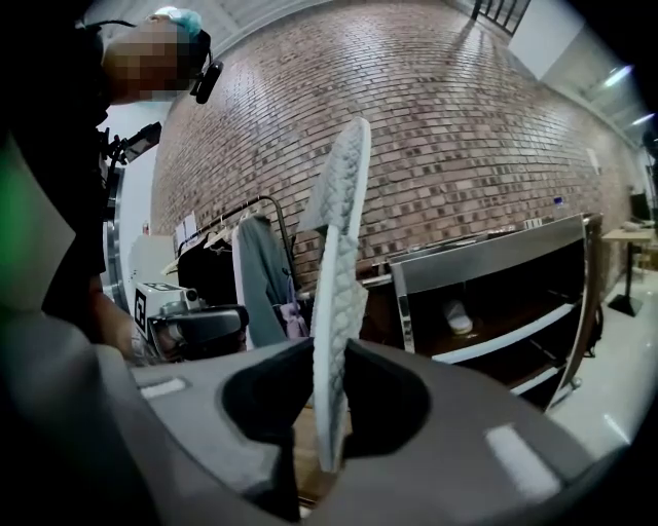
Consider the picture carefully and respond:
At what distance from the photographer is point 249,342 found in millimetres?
504

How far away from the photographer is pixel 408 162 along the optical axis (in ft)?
2.36

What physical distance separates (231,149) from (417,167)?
1413mm

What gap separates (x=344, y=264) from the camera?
0.09 metres

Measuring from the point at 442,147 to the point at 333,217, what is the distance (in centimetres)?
105.9

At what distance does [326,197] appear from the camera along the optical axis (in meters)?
0.11

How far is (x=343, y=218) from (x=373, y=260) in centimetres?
75.4

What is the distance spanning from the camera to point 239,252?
1.675 ft

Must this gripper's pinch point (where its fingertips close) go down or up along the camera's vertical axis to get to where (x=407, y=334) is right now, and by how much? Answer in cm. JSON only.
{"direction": "down", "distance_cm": 12.7}

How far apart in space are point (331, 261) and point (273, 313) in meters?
0.47

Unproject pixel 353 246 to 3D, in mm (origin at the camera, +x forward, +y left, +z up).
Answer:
(97, -14, 11)

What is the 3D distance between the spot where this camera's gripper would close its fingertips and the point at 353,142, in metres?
0.16

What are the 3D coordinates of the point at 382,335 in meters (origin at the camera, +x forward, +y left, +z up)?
(0.410, -0.147, -0.203)

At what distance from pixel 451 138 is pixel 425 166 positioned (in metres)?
0.30

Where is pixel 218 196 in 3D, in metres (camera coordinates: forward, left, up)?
(1.076, 0.935, 0.560)

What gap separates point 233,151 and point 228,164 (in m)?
0.12

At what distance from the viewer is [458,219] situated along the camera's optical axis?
687 mm

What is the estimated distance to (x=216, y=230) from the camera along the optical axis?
2.722 ft

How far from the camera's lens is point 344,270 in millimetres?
94

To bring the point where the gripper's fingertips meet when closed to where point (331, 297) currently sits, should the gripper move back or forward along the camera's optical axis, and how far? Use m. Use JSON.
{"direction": "back", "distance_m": 0.021}

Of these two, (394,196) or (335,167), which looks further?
(394,196)

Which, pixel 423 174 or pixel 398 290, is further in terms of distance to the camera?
pixel 423 174

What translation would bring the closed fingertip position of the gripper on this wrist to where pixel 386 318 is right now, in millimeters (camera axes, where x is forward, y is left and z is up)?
(297, -158, -98)

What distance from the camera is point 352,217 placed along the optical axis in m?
0.10

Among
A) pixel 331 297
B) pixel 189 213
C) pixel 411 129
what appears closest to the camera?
pixel 331 297

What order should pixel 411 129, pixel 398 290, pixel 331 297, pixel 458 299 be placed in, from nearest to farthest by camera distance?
pixel 331 297 < pixel 398 290 < pixel 458 299 < pixel 411 129
